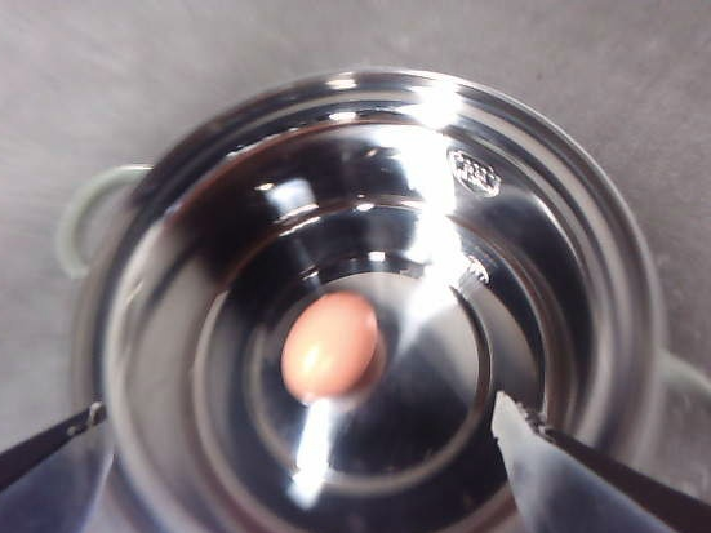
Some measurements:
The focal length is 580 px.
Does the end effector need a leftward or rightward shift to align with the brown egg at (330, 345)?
Pretty sure it's right.
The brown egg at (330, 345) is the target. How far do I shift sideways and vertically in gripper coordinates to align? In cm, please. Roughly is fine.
Move the gripper 1 cm right and 4 cm down.
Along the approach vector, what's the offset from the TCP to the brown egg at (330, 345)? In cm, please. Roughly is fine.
Roughly 14 cm ahead of the tips.
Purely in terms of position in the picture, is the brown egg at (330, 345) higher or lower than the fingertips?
The brown egg at (330, 345) is higher in the picture.
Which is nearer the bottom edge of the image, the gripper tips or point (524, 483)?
Point (524, 483) is nearer the bottom of the image than the gripper tips.
